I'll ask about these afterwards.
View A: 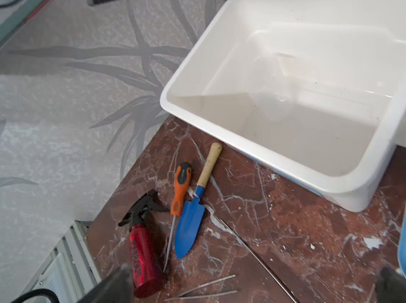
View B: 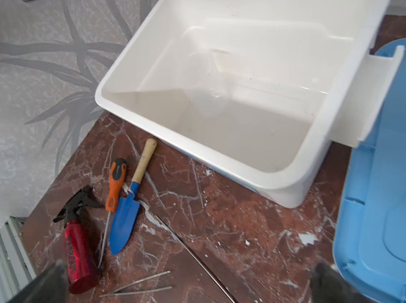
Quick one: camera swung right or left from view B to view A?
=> left
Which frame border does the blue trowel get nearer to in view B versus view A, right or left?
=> left
